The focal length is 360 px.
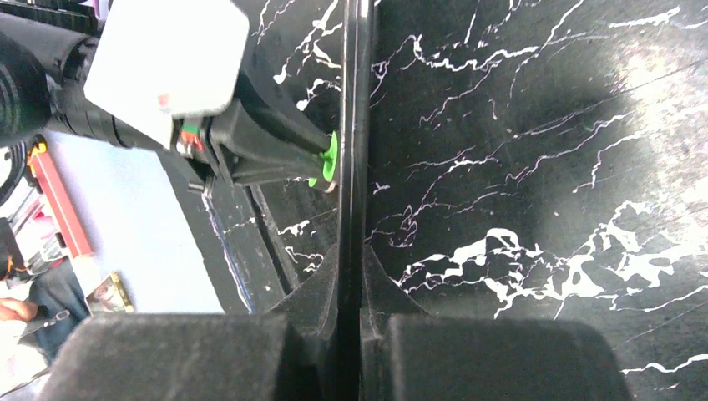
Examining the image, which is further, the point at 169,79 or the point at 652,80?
the point at 652,80

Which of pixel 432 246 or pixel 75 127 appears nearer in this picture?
pixel 75 127

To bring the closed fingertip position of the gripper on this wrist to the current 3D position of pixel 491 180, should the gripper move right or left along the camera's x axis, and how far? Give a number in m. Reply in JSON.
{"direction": "right", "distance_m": 0.099}

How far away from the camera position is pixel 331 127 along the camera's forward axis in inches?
11.94

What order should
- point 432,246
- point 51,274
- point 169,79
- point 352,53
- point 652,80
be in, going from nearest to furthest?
1. point 352,53
2. point 169,79
3. point 652,80
4. point 432,246
5. point 51,274

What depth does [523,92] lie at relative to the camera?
219 mm

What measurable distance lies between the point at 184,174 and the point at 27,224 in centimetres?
82.4

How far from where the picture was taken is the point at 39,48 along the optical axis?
7.09 inches

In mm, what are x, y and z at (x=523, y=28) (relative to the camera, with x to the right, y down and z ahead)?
(99, -103, 211)

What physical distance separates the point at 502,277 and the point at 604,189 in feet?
0.28

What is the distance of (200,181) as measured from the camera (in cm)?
23.5

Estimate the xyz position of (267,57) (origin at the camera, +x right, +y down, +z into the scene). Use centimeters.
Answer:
(-7.8, -13.1, 32.2)

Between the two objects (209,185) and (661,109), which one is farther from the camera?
(209,185)

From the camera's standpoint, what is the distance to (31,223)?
76.3cm

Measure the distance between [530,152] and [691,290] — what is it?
0.11 m

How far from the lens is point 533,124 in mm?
220

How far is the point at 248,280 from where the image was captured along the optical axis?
0.42 m

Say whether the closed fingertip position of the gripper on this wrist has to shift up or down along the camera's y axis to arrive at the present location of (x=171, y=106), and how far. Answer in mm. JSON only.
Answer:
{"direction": "up", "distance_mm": 55}

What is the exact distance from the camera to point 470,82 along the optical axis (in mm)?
235

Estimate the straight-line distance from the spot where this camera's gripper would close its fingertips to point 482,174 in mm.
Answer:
139

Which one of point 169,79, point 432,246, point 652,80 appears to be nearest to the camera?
point 169,79

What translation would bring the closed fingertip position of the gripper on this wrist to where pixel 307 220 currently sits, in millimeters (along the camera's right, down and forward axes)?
(-37, -2, 194)

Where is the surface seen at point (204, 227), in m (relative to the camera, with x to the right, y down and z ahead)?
(-0.183, 0.028, 0.438)

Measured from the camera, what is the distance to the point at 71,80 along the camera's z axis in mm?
182

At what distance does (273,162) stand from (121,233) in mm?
477

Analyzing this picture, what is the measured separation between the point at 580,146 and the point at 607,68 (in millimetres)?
43

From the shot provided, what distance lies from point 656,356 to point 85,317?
101.3cm
